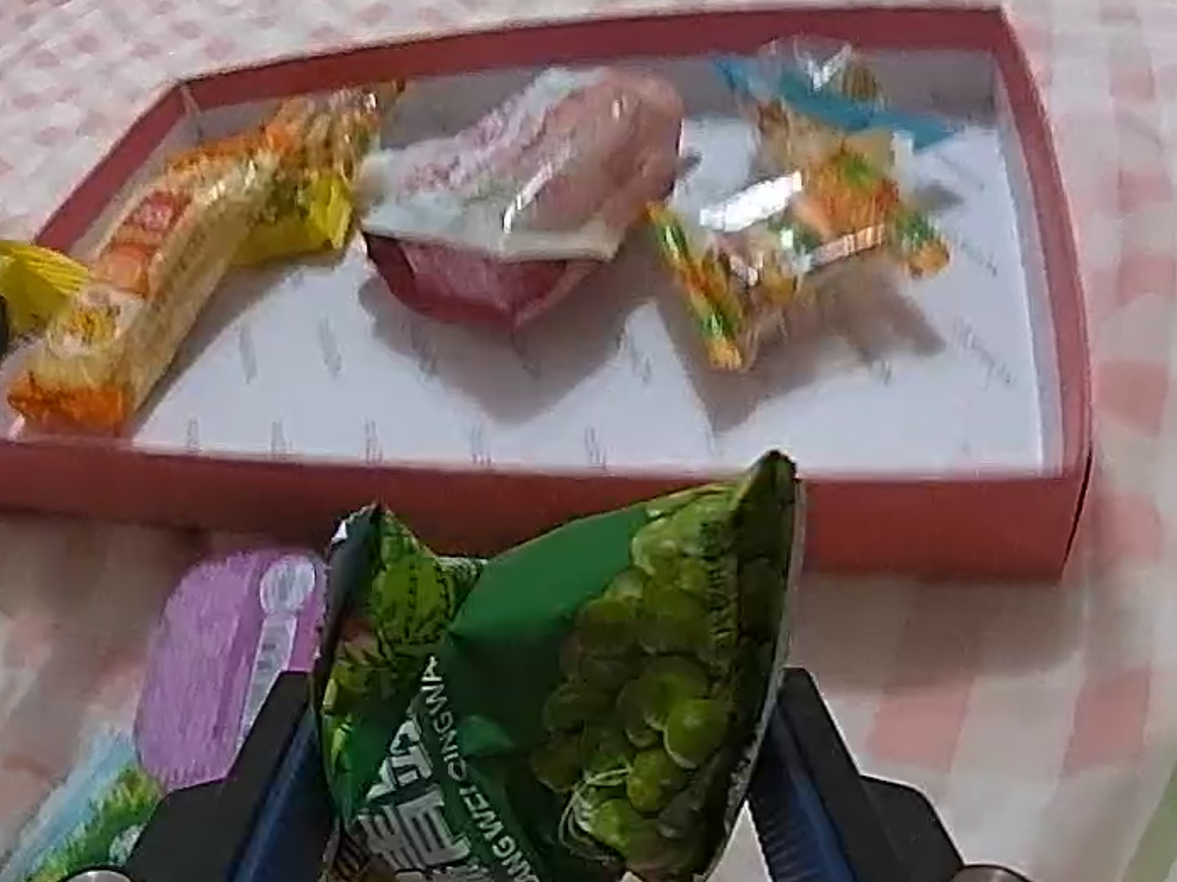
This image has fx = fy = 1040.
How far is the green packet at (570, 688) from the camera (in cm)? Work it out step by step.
Physical span ~ 4.6 cm
Opposite edges: (322, 701), (777, 679)
Apparent span = sqrt((777 - 322)**2 + (701 - 679)**2) = 456 px
Distance from the camera = focal length * physical span / apparent span = 1040 * 4.6 / 456 = 10.5 cm
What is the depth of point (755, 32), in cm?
28.7
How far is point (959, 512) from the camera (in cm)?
16.5
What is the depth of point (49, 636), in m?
0.232
